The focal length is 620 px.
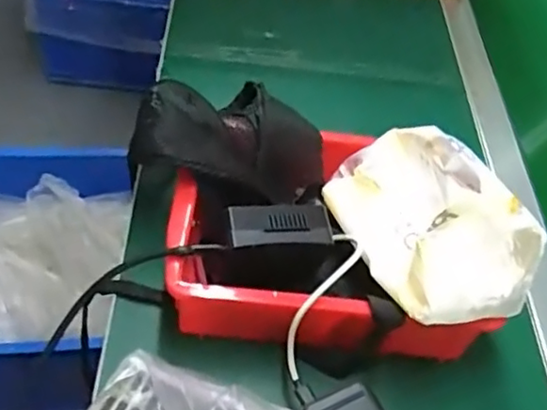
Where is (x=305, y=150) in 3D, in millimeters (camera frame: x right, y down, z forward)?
(27, -45, 520)

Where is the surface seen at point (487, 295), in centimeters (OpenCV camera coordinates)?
(13.9, 5.9, 40.4)

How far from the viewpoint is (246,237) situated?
16.52 inches

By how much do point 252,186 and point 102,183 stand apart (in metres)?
0.783

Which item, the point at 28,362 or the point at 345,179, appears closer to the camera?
the point at 345,179

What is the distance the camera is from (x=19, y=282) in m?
1.017

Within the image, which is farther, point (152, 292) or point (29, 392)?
point (29, 392)

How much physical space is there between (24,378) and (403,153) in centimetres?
72.1

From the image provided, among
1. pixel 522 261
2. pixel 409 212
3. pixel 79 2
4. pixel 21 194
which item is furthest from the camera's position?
pixel 79 2

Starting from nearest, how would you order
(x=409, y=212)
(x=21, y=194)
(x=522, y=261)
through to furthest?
(x=522, y=261) < (x=409, y=212) < (x=21, y=194)

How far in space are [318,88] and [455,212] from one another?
352mm

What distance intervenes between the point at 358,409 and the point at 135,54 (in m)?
1.309

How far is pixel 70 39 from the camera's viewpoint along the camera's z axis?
1.551 meters

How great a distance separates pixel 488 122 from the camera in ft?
2.366

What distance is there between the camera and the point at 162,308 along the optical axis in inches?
18.74

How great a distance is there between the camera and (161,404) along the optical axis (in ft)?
1.364

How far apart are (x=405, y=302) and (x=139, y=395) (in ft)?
0.622

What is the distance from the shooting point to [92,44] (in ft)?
5.050

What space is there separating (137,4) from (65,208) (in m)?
0.665

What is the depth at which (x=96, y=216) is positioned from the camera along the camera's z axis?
1070mm

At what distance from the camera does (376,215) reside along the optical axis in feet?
1.558

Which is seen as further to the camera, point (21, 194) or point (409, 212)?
point (21, 194)

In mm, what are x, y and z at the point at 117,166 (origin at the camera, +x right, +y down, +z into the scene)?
(-298, -73, 1183)
